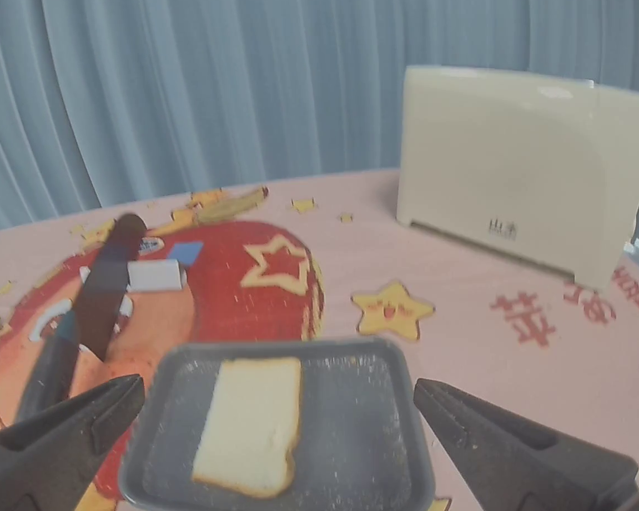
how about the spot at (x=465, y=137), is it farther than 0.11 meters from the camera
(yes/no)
yes

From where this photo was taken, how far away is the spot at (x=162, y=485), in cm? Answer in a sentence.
The distance from the camera to the spot at (x=162, y=485) is 11.2 centimeters.

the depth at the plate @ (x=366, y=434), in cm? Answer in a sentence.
The z-distance from the camera to the plate @ (x=366, y=434) is 14.1 centimeters.

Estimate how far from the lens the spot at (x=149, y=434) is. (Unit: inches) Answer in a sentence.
Looking through the camera, the spot at (x=149, y=434) is about 5.2 inches away.

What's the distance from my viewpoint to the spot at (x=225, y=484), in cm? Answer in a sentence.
The spot at (x=225, y=484) appears at a camera distance of 11.2 centimeters.

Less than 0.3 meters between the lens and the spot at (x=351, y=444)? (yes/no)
yes

